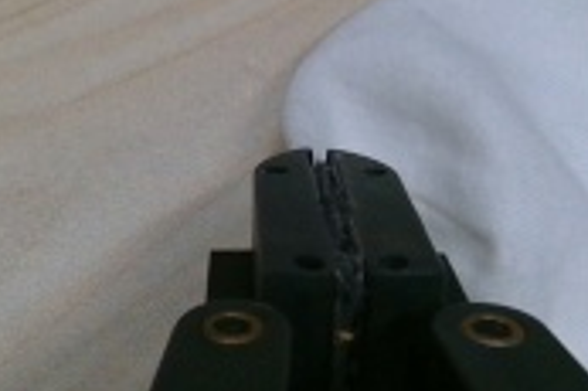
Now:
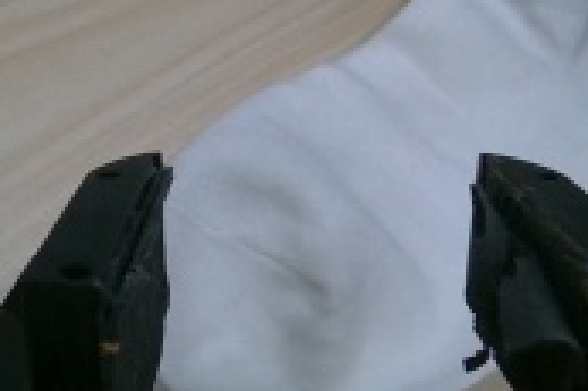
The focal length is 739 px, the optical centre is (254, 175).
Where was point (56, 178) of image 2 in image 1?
[188, 287]
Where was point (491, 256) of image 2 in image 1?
on the gripper
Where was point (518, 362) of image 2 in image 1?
on the gripper
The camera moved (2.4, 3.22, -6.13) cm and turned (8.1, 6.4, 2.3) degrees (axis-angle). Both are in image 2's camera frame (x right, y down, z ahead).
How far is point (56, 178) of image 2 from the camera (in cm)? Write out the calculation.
Same point in image 1: (188, 287)
Lens distortion: small
Without the rotation = (188, 287) rotated by (-8.1, -6.4, -2.3) degrees = (107, 404)
Parallax in y = 404 − 178 = 226 px
Pixels from centre = 404 − 175 = 229 px
Depth = (focal length × move down − pixels from centre × move ahead) ÷ parallax = (739 × 3.22 − 229 × (-6.13)) ÷ 226 = (2379.58 − (-1403.77)) ÷ 226 = 3783.35 ÷ 226 = 16.7 cm
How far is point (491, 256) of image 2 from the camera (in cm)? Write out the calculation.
Same point in image 1: it moves with the camera, so can't triangulate
Depth by eye ≈ 9.8 cm
